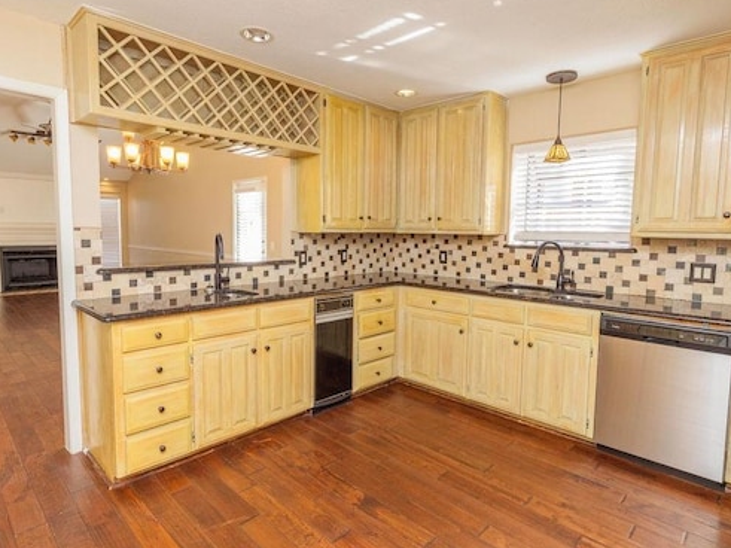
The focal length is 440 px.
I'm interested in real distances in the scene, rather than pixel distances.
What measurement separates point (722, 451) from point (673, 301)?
909 mm

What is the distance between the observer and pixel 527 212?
365 centimetres

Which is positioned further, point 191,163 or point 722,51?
point 191,163

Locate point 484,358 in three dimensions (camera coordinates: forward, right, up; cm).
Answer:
(329, 87, -62)

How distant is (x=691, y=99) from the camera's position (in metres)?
2.60

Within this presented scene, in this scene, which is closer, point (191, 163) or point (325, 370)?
point (325, 370)

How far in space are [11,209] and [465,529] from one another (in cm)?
960

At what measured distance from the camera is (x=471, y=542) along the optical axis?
1929mm

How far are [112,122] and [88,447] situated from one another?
1.89 metres

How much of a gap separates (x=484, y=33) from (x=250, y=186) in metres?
3.62

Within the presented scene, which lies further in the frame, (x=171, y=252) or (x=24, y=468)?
(x=171, y=252)

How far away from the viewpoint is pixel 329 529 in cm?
199

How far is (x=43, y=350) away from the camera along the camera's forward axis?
459 cm

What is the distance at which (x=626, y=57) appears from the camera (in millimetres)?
2816

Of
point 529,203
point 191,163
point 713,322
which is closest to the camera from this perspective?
point 713,322

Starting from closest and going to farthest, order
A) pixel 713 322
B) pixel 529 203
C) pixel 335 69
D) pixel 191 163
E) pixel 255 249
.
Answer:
1. pixel 713 322
2. pixel 335 69
3. pixel 529 203
4. pixel 255 249
5. pixel 191 163

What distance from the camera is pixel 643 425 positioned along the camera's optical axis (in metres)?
2.57

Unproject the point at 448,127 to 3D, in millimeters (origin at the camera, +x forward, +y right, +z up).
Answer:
(3734, 696, 1232)

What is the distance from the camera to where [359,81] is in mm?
3276

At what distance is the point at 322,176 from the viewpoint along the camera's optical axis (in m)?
3.48

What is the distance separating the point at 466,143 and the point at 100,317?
288cm

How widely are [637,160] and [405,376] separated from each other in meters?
2.33

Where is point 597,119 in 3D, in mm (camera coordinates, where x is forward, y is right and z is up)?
(3226, 1666, 1109)
